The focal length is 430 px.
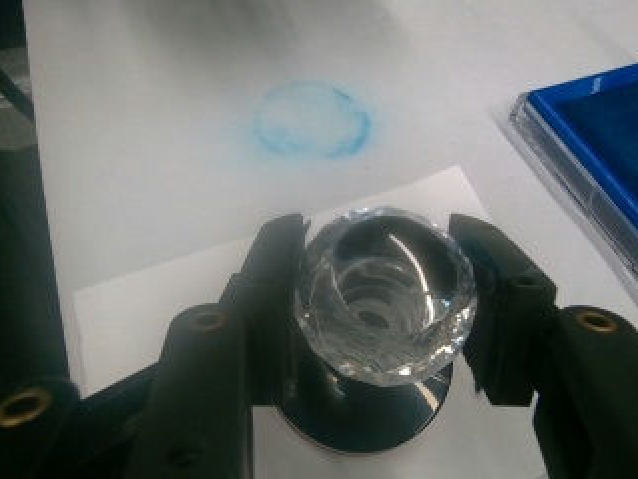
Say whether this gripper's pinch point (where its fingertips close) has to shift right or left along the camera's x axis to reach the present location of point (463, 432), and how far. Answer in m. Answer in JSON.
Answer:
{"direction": "right", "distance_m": 0.028}

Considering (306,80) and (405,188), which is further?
(306,80)

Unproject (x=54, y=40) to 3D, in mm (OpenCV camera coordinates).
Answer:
(-122, -92, 205)

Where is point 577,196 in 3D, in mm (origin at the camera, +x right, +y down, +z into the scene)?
(103, -17, 167)

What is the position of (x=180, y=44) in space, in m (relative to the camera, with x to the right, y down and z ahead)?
(-0.065, -0.092, 0.207)

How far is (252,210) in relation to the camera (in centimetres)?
16.1

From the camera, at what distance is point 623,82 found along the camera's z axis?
0.183 meters

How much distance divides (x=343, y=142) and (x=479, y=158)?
0.057m

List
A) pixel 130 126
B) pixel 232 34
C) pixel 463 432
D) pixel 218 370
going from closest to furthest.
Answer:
pixel 218 370, pixel 463 432, pixel 130 126, pixel 232 34

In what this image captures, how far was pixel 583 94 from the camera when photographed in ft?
0.584

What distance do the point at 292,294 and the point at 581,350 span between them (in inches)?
1.95

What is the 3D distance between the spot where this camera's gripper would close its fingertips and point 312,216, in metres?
0.053

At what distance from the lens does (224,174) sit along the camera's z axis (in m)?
0.169

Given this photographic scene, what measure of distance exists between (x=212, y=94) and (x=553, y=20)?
0.186m

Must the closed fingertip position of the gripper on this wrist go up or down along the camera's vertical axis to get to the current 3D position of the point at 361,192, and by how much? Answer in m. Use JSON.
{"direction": "up", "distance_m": 0.025}

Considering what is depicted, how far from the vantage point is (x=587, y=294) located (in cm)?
14.8

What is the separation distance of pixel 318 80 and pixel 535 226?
0.113 m

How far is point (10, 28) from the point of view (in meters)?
1.111

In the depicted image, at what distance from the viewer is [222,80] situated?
19.5 cm

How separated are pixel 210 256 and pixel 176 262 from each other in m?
0.011

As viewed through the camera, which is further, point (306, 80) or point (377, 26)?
point (377, 26)

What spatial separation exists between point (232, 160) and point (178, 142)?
24mm

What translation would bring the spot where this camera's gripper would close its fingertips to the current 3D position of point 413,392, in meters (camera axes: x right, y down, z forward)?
(0.009, 0.031, -0.008)

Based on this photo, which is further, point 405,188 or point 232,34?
point 232,34

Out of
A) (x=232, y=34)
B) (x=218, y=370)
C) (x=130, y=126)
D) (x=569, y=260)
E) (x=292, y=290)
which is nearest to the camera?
(x=218, y=370)

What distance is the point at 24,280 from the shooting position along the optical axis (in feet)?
0.606

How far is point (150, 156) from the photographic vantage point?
0.566 feet
